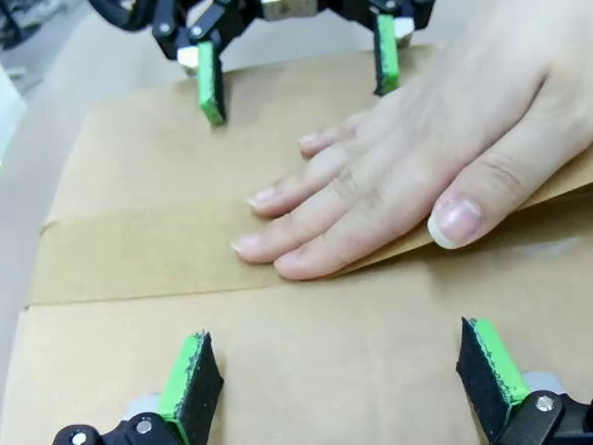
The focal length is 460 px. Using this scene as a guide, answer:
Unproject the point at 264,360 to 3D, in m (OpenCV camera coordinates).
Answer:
(-0.011, 0.044, 0.143)

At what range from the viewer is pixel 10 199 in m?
0.397

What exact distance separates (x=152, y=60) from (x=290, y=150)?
363 mm

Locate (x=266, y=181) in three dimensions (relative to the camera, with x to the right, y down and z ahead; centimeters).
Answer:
(-1.3, -1.8, 20.6)

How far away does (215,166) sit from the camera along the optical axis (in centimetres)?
21.8

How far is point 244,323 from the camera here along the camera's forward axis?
0.500 ft

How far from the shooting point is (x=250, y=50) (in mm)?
476

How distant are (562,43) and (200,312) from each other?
163 mm

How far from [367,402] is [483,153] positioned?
92 millimetres

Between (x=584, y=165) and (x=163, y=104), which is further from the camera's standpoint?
(x=163, y=104)

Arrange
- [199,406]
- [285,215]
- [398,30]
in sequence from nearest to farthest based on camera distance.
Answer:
[199,406]
[285,215]
[398,30]

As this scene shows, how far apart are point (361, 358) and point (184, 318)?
0.208ft

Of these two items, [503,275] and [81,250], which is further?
[81,250]

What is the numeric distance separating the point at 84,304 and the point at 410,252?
0.426ft

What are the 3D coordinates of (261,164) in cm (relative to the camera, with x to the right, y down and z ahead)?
(-1.6, -2.7, 21.3)

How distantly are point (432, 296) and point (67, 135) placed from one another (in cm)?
42.8

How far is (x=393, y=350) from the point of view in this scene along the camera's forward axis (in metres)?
0.138

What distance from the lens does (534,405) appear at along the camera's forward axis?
0.084 metres

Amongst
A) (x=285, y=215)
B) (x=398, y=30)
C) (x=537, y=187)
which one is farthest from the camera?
(x=398, y=30)

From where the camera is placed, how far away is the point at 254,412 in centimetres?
13.3

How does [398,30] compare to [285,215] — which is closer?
[285,215]

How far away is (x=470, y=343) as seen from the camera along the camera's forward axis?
0.118 m

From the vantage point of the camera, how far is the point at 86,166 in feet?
0.769
